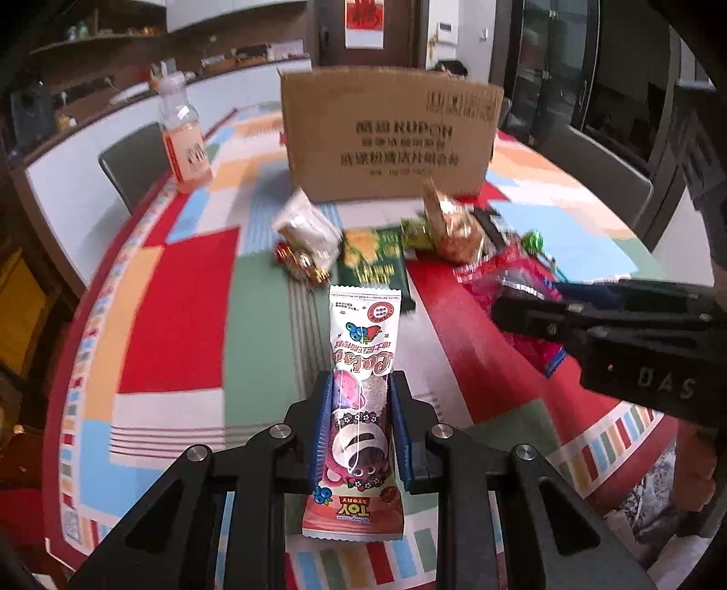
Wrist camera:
Q: What's the z-distance of the box at [391, 136] from the camera (cm)? Number only.
A: 23.9
Q: I wonder if the pink stick pack at [361, 400] is further away from the camera than the surface at [465, 98].
A: No
Q: What is the distance between the camera and the surface at [225, 311] (cm)? Number only.
A: 20.0
Q: Can you tell how far the surface at [506, 145] is from the camera (cm)? Number only.
A: 53.1
Q: Of the surface at [441, 366] and the surface at [470, 302], which one is farther from the camera?
A: surface at [470, 302]
